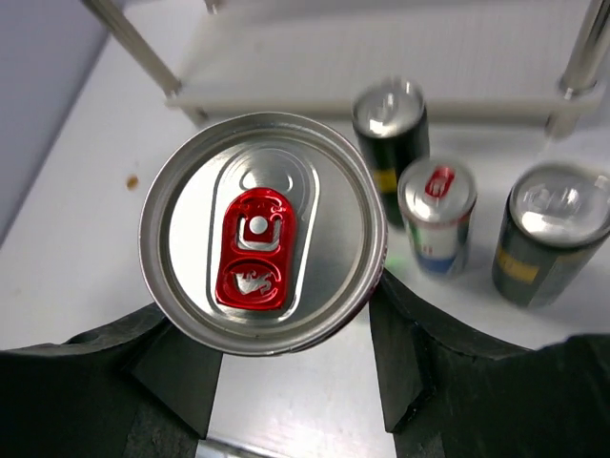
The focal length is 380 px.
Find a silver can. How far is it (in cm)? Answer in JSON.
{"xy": [263, 233], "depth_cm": 8.1}
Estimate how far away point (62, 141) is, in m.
0.660
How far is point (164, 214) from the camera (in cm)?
8.4
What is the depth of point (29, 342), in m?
0.498
